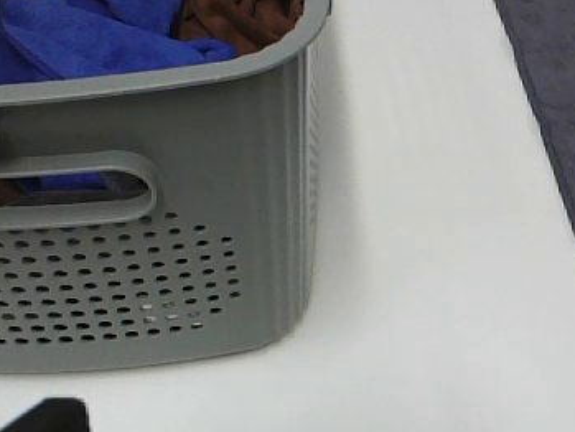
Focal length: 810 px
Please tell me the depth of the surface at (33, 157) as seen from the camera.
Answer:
~0.306 m
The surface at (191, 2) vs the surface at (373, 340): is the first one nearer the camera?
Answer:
Nope
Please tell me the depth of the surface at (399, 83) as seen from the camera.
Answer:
~0.596 m
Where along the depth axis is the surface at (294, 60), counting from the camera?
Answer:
~0.303 m
